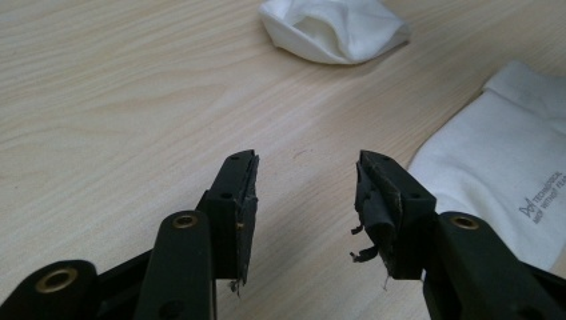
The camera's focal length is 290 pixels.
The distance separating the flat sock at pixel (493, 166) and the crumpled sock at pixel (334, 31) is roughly 119 millimetres.
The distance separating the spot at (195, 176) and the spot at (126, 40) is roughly 104 millimetres.
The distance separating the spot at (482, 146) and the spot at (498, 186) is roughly 25 millimetres.
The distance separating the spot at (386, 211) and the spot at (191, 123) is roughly 111 millimetres.
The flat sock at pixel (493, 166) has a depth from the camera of 163 millimetres.
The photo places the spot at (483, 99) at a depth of 185 millimetres.
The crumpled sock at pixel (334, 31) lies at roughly 169 millimetres from the camera.
